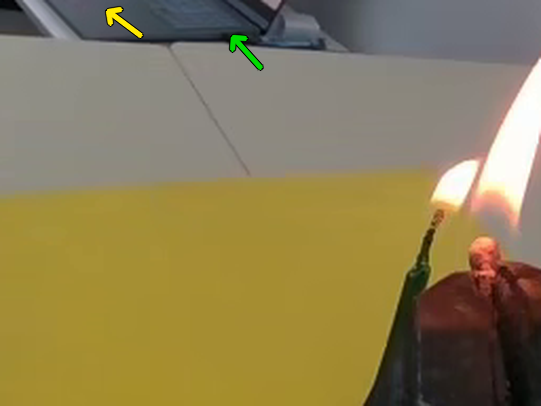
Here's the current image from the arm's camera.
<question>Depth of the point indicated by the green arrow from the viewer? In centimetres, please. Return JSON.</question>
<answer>{"result_cm": 102.8}</answer>
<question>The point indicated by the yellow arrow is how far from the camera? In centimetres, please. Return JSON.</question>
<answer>{"result_cm": 101.2}</answer>
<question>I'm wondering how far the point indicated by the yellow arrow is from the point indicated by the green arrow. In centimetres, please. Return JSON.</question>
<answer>{"result_cm": 14.5}</answer>
